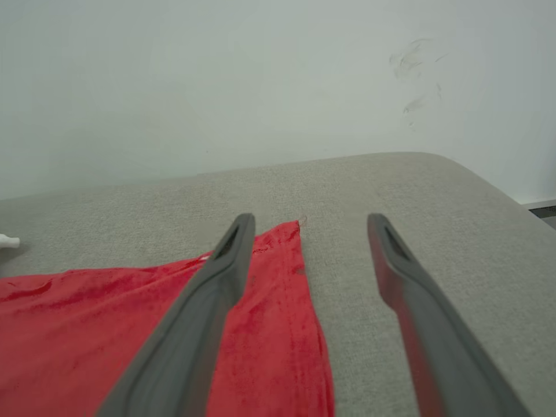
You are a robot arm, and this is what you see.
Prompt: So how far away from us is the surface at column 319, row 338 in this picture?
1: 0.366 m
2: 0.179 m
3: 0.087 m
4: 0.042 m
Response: 2

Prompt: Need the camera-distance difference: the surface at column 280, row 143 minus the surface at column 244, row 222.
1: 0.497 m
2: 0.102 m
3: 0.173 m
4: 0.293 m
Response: 1

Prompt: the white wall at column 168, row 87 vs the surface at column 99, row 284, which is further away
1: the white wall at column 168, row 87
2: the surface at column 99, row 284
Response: 1

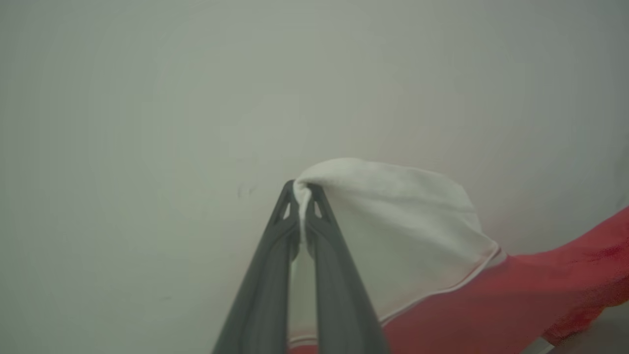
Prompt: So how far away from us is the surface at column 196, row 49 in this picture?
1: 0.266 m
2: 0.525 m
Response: 1

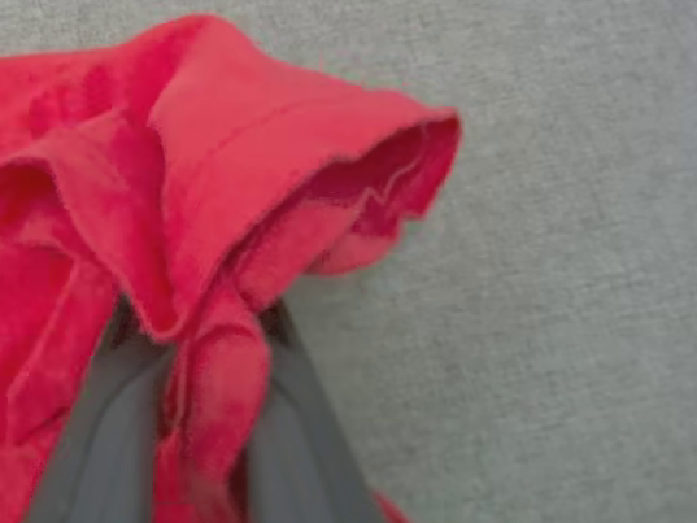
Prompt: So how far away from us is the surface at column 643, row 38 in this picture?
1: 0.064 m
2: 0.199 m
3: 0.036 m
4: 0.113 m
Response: 2

